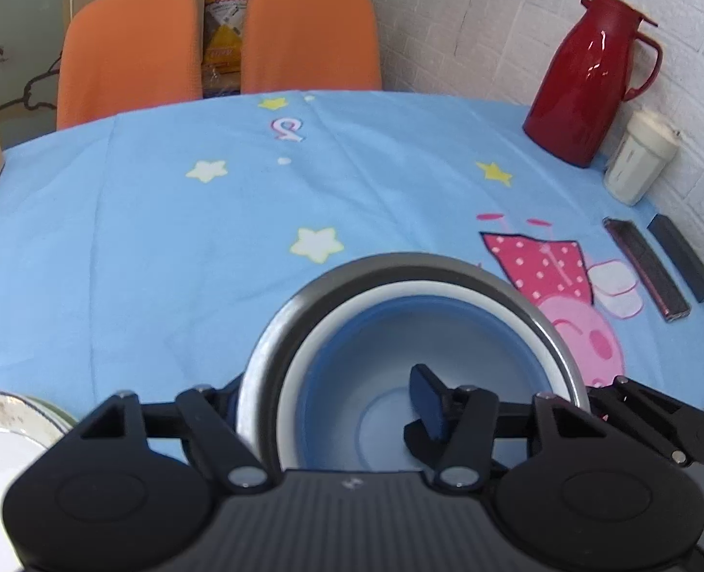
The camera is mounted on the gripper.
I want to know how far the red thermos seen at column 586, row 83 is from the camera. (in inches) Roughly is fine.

15

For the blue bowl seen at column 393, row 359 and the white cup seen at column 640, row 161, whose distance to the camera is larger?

white cup

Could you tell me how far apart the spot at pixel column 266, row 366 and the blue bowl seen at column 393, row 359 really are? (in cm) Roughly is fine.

6

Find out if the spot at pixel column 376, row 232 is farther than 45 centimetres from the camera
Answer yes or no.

No.

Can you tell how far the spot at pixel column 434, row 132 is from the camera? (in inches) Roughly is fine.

17

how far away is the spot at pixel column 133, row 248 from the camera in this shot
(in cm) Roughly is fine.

23

